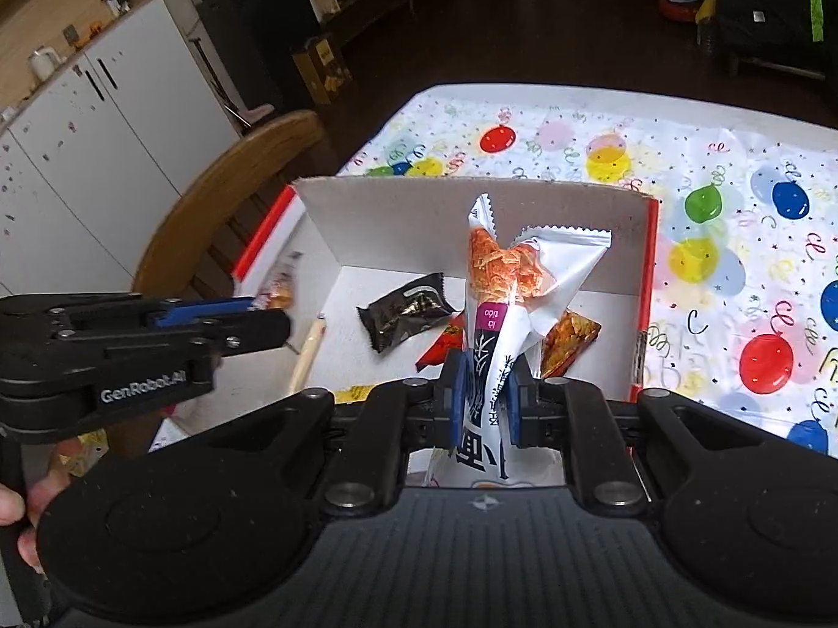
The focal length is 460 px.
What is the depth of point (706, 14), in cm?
154.0
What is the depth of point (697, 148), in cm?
42.0
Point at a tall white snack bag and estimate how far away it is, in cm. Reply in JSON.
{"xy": [520, 271], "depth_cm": 13.5}
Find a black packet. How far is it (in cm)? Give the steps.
Pixel: (407, 311)
Edge pixels: (367, 333), (444, 295)
Apparent size = √((444 − 367)² + (333 − 295)²) = 86 px
Actual size ≈ 6.6 cm
Distance from the camera = focal length × actual size ÷ apparent size = 460 × 6.6 ÷ 86 = 35.3 cm
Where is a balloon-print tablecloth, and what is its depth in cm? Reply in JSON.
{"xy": [764, 271], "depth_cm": 32.2}
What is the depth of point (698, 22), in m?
1.628
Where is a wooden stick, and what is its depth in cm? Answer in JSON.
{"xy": [309, 350], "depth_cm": 35.6}
